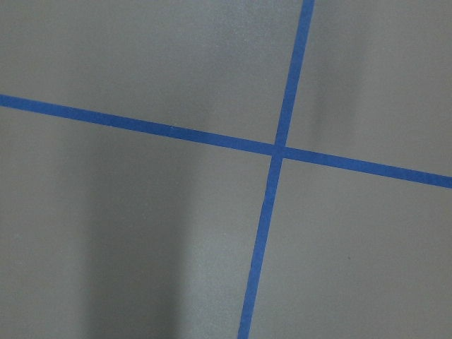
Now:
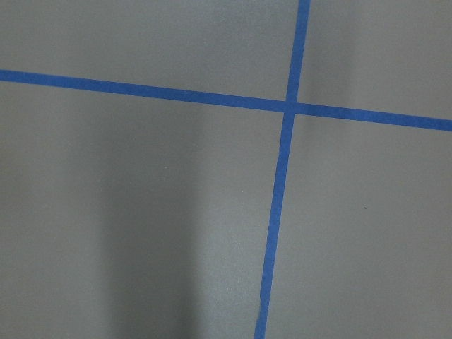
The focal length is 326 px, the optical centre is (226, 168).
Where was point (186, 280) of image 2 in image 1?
[161, 322]
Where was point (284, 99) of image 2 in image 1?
[272, 142]
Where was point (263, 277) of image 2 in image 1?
[241, 323]
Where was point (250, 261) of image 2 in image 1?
[228, 306]
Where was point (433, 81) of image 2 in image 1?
[424, 134]
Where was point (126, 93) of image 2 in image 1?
[111, 125]
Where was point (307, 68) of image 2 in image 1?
[298, 112]
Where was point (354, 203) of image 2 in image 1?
[339, 252]
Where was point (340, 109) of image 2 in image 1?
[329, 156]
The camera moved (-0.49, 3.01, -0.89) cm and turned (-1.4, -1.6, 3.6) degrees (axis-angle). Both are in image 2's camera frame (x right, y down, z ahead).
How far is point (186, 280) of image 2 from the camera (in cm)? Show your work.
In image 1: (161, 322)
Lens distortion: small
Corrected for the turn = (161, 322) rotated by (1.4, 1.6, -3.6) degrees = (180, 315)
Disparity in y = 315 - 280 = 35 px
Pixels from centre = 315 - 168 = 147 px
Depth = (focal length · move down - pixels from centre · move ahead) / disparity = (326 · 3.01 - 147 · (-0.89)) / 35 = (981.26 - (-130.83)) / 35 = 1112.09 / 35 = 31.8 cm
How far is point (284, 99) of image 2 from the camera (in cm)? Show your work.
In image 1: (272, 142)
Lens distortion: small
Corrected for the turn = (272, 142) rotated by (1.4, 1.6, -3.6) degrees = (279, 131)
Disparity in y = 131 - 99 = 32 px
Pixels from centre = 131 - 168 = -37 px
Depth = (focal length · move down - pixels from centre · move ahead) / disparity = (326 · 3.01 - (-37) · (-0.89)) / 32 = (981.26 - 32.93) / 32 = 948.33 / 32 = 29.6 cm
